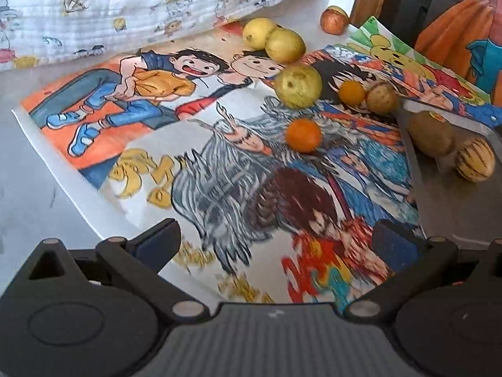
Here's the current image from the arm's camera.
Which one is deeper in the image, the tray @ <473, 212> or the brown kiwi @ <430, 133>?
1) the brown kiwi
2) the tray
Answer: 1)
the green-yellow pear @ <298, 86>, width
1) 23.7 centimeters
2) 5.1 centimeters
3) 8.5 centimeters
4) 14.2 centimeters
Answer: 2)
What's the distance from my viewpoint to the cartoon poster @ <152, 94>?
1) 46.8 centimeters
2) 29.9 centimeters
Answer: 2)
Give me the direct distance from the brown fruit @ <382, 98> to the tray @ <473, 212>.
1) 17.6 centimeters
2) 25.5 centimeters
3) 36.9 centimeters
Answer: 1)
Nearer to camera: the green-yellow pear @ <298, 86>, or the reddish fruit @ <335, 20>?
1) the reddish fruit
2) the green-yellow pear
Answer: 2)
